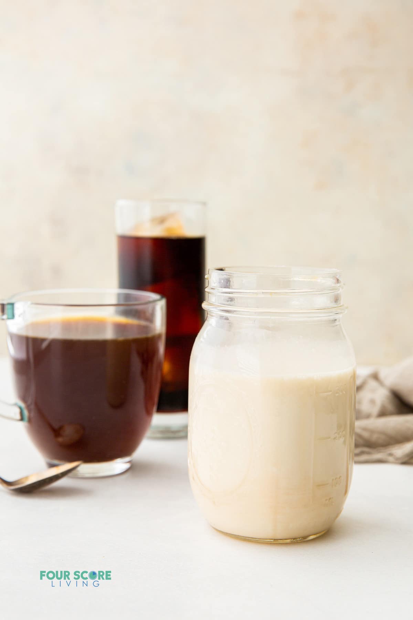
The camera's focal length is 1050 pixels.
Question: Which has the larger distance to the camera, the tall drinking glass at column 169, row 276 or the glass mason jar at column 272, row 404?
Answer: tall drinking glass

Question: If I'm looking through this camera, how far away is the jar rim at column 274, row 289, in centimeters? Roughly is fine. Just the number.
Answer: 49

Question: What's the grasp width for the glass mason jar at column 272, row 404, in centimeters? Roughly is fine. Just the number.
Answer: 8

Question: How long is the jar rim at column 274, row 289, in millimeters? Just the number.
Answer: 63

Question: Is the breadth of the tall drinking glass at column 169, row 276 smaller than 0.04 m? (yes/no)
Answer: No.

